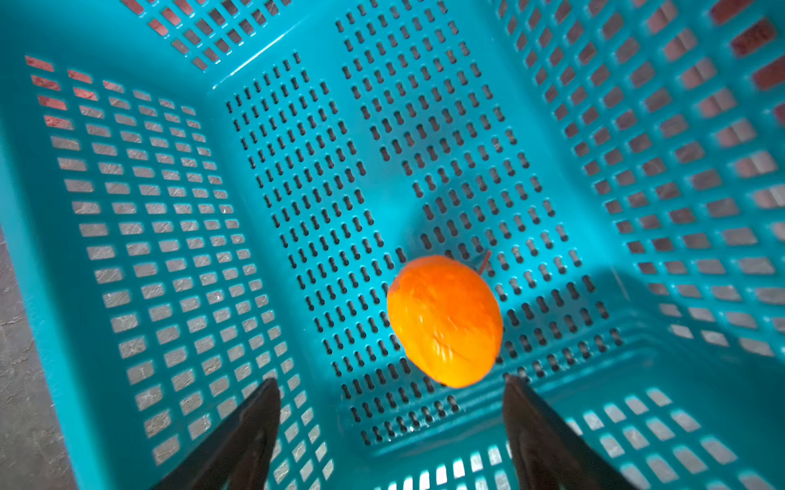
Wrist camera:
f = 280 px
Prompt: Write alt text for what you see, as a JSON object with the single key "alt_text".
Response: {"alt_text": "View down into a blue perforated plastic basket holding a single round orange object, with two dark gripper fingers at the bottom edge."}

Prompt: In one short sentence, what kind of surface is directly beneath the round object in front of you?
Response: It is resting on the perforated bottom of a blue plastic basket.

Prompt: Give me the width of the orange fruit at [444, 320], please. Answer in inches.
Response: 1.9 inches

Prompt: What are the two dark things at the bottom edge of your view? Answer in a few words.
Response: Probably your gripper's fingers

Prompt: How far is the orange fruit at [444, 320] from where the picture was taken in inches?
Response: 4.7 inches

